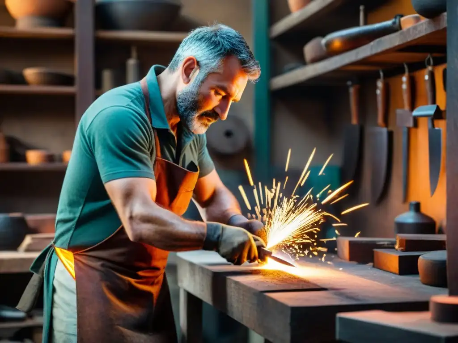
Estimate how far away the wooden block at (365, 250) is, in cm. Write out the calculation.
Edges: (336, 246), (394, 248)
Actual size: about 24.2 cm
Size in pixels = sqrt((394 - 336)^2 + (248 - 246)^2) = 58 px
Focal length: about 630 px
Distance = focal length * actual size / size in pixels = 630 * 24.2 / 58 = 262.9 cm
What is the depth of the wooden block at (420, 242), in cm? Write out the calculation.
Edges: (395, 242), (446, 242)
Actual size: about 19.0 cm
Size in pixels = 446 - 395 = 51 px
Distance = focal length * actual size / size in pixels = 630 * 19.0 / 51 = 234.7 cm
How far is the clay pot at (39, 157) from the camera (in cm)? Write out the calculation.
Edges: (25, 157), (52, 156)
Actual size: about 17.1 cm
Size in pixels = sqrt((52 - 25)^2 + (157 - 156)^2) = 27 px
Distance = focal length * actual size / size in pixels = 630 * 17.1 / 27 = 399.0 cm
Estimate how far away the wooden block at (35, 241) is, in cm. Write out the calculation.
Edges: (17, 249), (53, 233)
Actual size: about 22.9 cm
Size in pixels = sqrt((53 - 17)^2 + (249 - 233)^2) = 39 px
Distance = focal length * actual size / size in pixels = 630 * 22.9 / 39 = 369.9 cm
